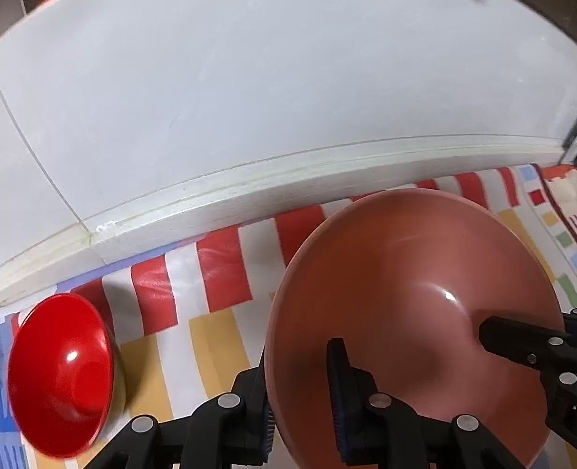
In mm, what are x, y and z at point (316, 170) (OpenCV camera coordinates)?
(25, -58, 255)

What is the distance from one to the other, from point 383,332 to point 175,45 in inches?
8.04

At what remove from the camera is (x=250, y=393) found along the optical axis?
0.256ft

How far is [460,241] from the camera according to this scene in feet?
0.392

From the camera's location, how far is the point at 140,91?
158 millimetres

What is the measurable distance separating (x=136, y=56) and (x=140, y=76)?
1.5cm

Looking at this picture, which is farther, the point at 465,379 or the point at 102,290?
the point at 102,290

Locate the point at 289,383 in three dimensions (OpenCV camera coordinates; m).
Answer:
(0.000, 0.049, 0.086)

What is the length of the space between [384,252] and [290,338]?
0.062m

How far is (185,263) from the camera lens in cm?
23.3

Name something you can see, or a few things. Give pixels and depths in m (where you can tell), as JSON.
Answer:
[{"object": "wall", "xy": [260, 95], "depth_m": 0.193}, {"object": "red bowl", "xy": [58, 376]}]

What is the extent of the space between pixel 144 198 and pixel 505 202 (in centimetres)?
40.0

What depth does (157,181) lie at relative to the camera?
21.9cm

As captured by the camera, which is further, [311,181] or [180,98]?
[311,181]

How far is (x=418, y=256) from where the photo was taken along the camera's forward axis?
0.421ft

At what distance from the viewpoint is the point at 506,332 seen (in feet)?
0.300

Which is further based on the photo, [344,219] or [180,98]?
[180,98]

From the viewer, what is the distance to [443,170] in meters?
0.287
